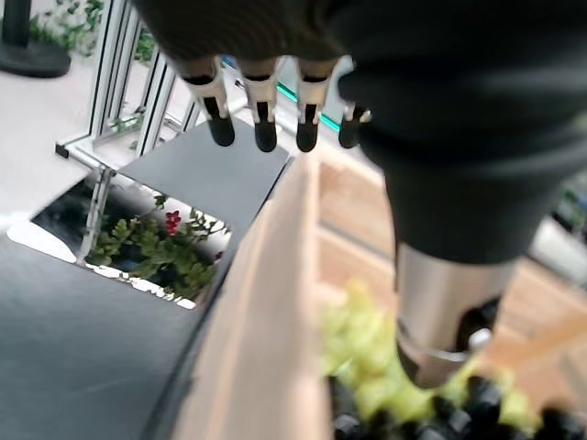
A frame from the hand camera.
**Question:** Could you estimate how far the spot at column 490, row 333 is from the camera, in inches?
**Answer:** 3

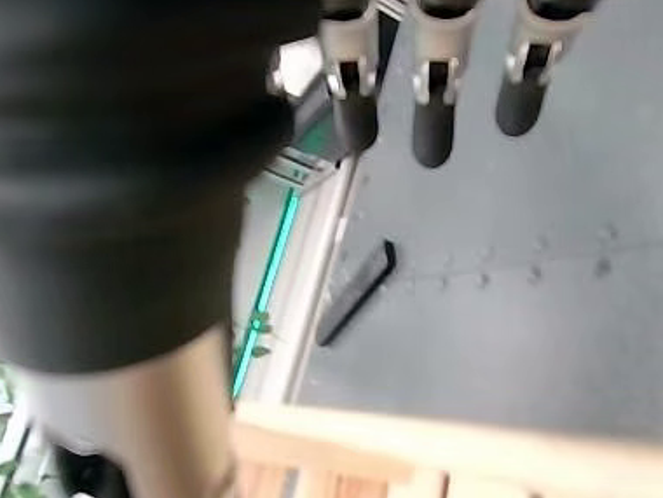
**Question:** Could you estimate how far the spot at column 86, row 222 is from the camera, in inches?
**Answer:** 2

